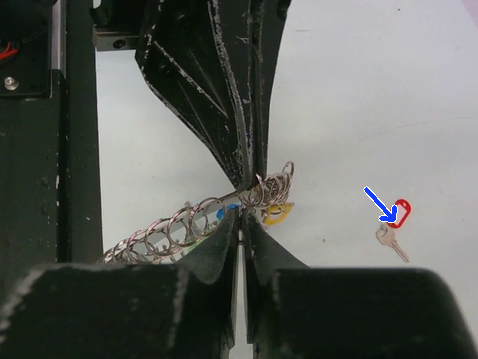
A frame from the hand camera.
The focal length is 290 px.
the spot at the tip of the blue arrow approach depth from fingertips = 4.7 inches
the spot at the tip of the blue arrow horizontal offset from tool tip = right 7.9 inches
